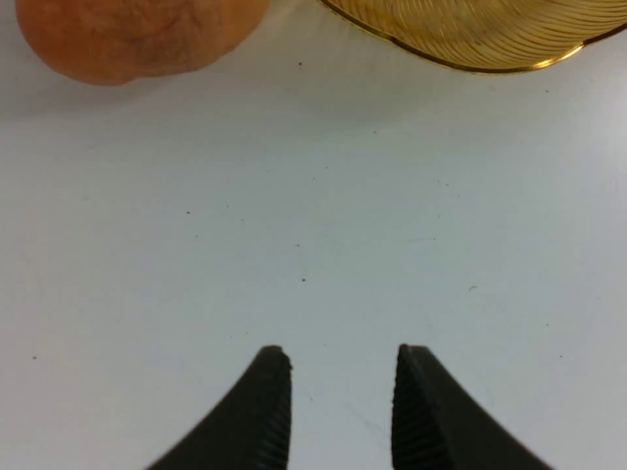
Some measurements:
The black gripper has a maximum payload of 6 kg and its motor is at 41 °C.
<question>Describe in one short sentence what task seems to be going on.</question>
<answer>A gripper seems to be getting ready to handle objects, perhaps to move the rounded orange-brown one into the dish.</answer>
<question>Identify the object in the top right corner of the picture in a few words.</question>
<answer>A ribbed amber glass dish</answer>
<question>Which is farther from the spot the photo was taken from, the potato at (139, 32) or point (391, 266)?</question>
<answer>Point (391, 266).</answer>
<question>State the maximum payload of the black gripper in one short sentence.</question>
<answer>The gripper's maximum payload is 6 kg.</answer>
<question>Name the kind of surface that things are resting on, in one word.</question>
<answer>Tabletop</answer>
